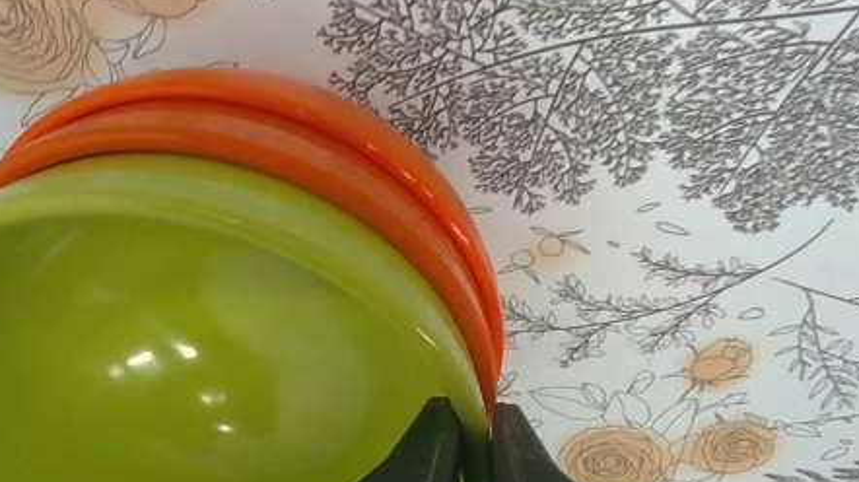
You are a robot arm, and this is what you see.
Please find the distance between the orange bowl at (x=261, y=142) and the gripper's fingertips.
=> 2.5 inches
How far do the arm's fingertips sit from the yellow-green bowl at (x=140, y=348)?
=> 3.2 inches
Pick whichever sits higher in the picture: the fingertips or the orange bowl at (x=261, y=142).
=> the orange bowl at (x=261, y=142)
